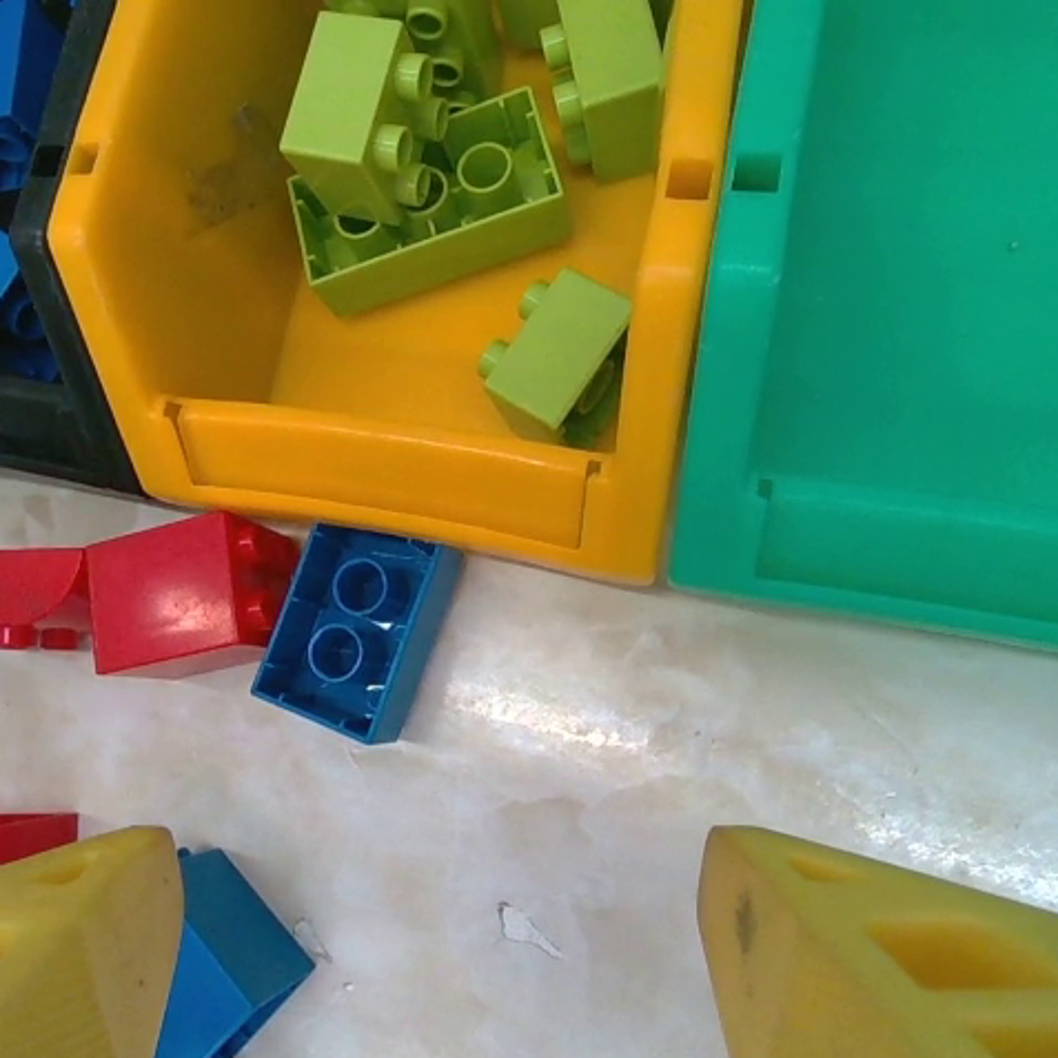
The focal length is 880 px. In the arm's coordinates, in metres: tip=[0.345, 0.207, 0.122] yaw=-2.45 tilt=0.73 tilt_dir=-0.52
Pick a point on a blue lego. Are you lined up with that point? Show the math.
Blue lego: pixel (369, 599)
Where the gripper would land if lowered straight down: (585, 803)
Error right in the picture ~ -0.047 m
Error up in the picture ~ 0.047 m
Picture right, in the arm's axes = (cos(yaw), sin(yaw)) = (cos(-2.45), sin(-2.45)) = (-0.770, -0.638)
Picture up, in the arm's axes = (-sin(yaw), cos(yaw)) = (0.638, -0.770)
Move = error right * picture right + error up * picture up = -0.047 * (-0.770, -0.638) + 0.047 * (0.638, -0.770) = (0.066, -0.006) m
Goal = tip + move = (0.345, 0.207) + (0.066, -0.006) = (0.411, 0.201) m
Length of the move = sqrt(0.066**2 + (-0.006)**2) = 0.066 m
Lined up (within 0.02 m)? 0.066 >= 0.02, so no
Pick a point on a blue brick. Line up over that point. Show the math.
Blue brick: pixel (240, 965)
Where the gripper would land if lowered straight down: (585, 803)
Error right in the picture ~ -0.072 m
Error up in the picture ~ -0.034 m
Picture right, in the arm's axes = (cos(yaw), sin(yaw)) = (cos(-2.45), sin(-2.45)) = (-0.770, -0.638)
Picture up, in the arm's axes = (-sin(yaw), cos(yaw)) = (0.638, -0.770)
Move = error right * picture right + error up * picture up = -0.072 * (-0.770, -0.638) + (-0.034) * (0.638, -0.770) = (0.034, 0.072) m
Goal = tip + move = (0.345, 0.207) + (0.034, 0.072) = (0.379, 0.279) m
Length of the move = sqrt(0.034**2 + 0.072**2) = 0.080 m
Lined up before the move (within 0.02 m)? 0.080 >= 0.02, so no
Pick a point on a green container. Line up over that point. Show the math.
Green container: pixel (914, 438)
Where the gripper would land if lowered straight down: (585, 803)
Error right in the picture ~ 0.075 m
Error up in the picture ~ 0.075 m
Picture right, in the arm's axes = (cos(yaw), sin(yaw)) = (cos(-2.45), sin(-2.45)) = (-0.770, -0.638)
Picture up, in the arm's axes = (-sin(yaw), cos(yaw)) = (0.638, -0.770)
Move = error right * picture right + error up * picture up = 0.075 * (-0.770, -0.638) + 0.075 * (0.638, -0.770) = (-0.010, -0.106) m
Goal = tip + move = (0.345, 0.207) + (-0.010, -0.106) = (0.335, 0.101) m
Length of the move = sqrt((-0.010)**2 + (-0.106)**2) = 0.106 m
Lined up before the move (within 0.02 m)? 0.106 >= 0.02, so no
